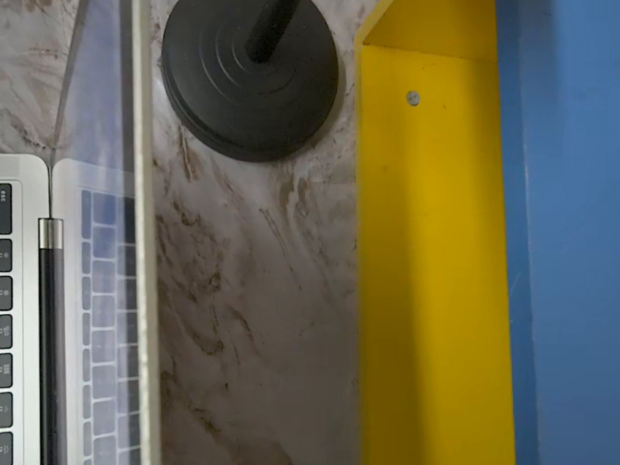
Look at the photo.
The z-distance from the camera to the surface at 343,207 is thirteen inches.
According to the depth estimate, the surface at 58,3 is twelve inches from the camera.
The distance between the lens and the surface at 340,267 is thirteen inches.
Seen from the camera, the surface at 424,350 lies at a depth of thirteen inches.
